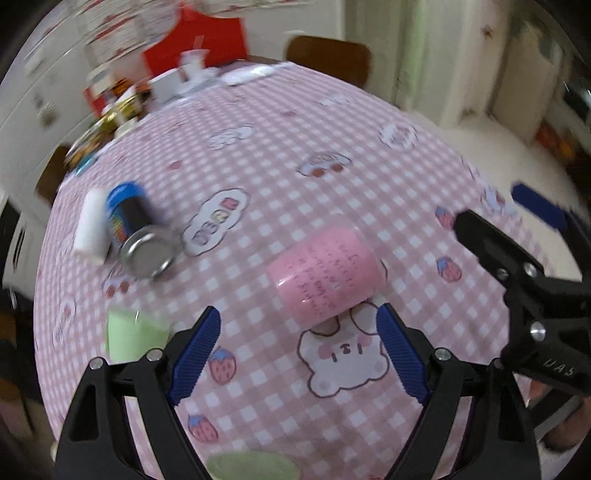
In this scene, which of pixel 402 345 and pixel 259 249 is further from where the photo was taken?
pixel 259 249

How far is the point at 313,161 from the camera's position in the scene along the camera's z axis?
11.03 inches

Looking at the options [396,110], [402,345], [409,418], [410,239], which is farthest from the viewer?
[396,110]

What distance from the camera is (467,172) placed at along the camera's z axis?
26.2cm

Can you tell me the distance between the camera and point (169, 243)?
0.197 meters

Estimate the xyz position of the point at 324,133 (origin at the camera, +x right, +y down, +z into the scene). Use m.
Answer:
(0.041, -0.173, 0.314)

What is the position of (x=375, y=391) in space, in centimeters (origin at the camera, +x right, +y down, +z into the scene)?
(6.3, 11.6, 14.8)

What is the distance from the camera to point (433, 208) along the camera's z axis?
23.2cm

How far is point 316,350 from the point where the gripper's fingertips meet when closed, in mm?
65

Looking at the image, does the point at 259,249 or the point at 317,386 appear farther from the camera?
the point at 259,249

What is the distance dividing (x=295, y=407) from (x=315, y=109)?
1.415 ft

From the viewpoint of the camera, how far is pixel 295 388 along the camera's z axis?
0.511ft

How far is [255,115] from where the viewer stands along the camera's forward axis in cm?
36.3

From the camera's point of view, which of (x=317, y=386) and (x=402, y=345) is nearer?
(x=402, y=345)

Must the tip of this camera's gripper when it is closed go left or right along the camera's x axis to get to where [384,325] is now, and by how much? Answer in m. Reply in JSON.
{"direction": "right", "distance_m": 0.045}

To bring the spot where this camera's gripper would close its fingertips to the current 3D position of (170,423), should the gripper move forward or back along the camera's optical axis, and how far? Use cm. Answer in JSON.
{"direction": "back", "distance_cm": 8.8}

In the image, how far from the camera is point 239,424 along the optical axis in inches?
5.52

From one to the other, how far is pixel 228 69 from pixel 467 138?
2110 millimetres

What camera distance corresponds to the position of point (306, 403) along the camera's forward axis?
0.149 meters

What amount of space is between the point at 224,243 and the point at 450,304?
0.773 ft

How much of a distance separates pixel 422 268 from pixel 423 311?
0.043 metres

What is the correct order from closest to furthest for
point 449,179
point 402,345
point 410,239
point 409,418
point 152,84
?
point 402,345
point 409,418
point 410,239
point 449,179
point 152,84

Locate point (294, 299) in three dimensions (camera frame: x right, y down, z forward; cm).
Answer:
(-0.2, 3.3, 14.2)

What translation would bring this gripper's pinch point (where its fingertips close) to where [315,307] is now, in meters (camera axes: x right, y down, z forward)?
(0.012, 0.004, 0.013)

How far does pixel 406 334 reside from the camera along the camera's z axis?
0.086m

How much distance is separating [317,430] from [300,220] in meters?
0.199

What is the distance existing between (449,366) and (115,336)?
8.64 inches
